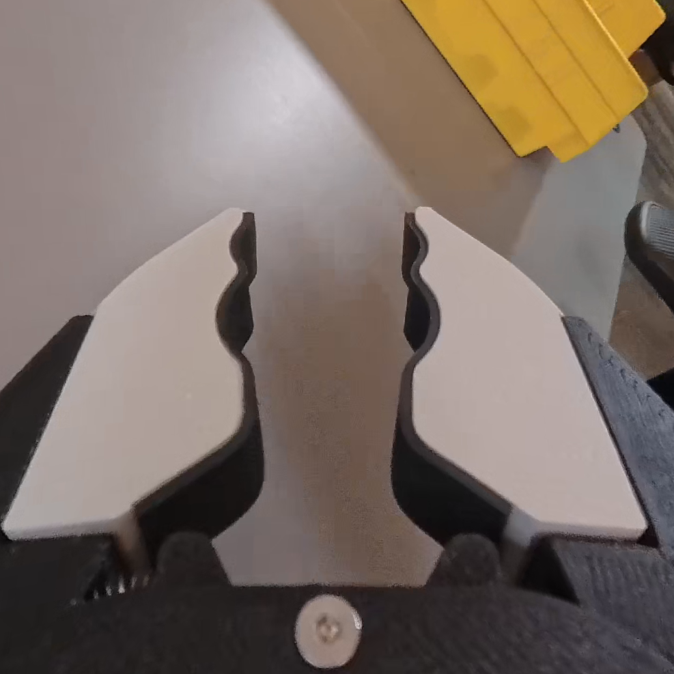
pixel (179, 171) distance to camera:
9 in
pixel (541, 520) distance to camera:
3 in
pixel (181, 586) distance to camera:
2 in
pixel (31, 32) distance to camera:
8 in
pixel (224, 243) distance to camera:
4 in
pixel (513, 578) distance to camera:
3 in
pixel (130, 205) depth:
8 in
